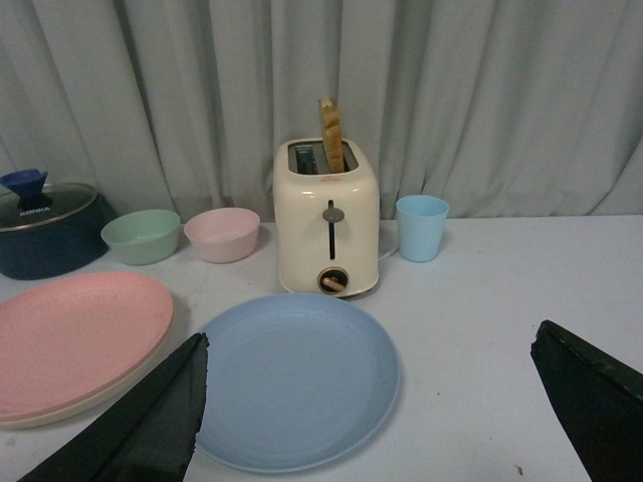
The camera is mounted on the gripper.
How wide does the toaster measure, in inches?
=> 5
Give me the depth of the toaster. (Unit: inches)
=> 19
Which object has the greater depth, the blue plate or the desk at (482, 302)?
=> desk
